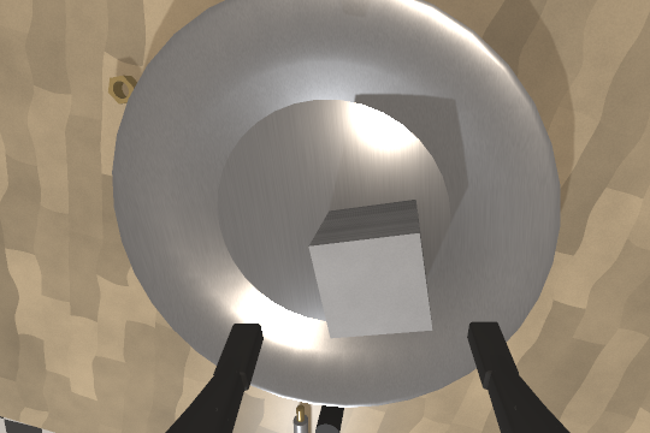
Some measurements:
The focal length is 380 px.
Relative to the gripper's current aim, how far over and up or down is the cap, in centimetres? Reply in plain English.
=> The offset is 2.0 centimetres left and 12.8 centimetres down.
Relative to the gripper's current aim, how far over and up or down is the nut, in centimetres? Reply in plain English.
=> The offset is 12.7 centimetres left and 5.4 centimetres up.
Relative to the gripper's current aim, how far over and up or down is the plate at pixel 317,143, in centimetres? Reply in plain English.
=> The offset is 2.4 centimetres left and 3.0 centimetres up.
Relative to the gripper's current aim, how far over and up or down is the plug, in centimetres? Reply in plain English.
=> The offset is 4.2 centimetres left and 15.0 centimetres down.
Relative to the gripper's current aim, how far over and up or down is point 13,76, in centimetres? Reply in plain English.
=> The offset is 18.8 centimetres left and 5.8 centimetres up.
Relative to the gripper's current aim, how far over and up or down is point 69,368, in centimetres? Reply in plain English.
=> The offset is 21.0 centimetres left and 13.5 centimetres down.
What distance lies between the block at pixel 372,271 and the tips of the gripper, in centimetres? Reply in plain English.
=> 4.1 centimetres away.
